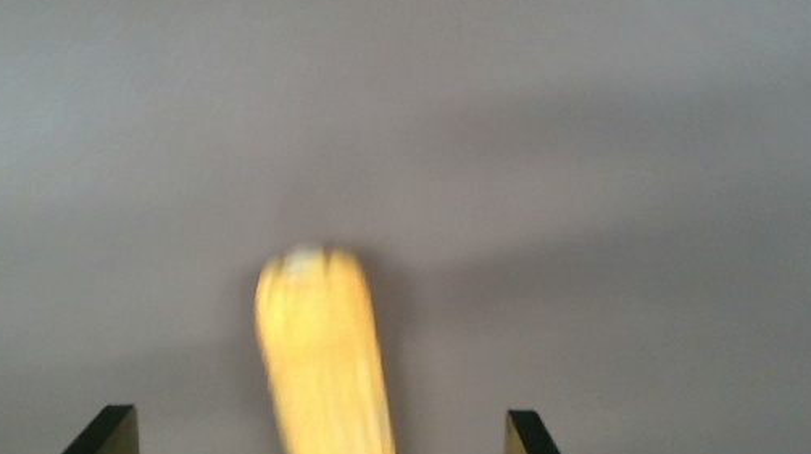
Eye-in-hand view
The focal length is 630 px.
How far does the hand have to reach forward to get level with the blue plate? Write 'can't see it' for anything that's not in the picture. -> can't see it
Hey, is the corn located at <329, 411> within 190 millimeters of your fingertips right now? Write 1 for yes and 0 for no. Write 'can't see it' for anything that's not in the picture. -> 1
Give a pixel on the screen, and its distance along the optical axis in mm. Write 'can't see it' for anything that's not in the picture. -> can't see it
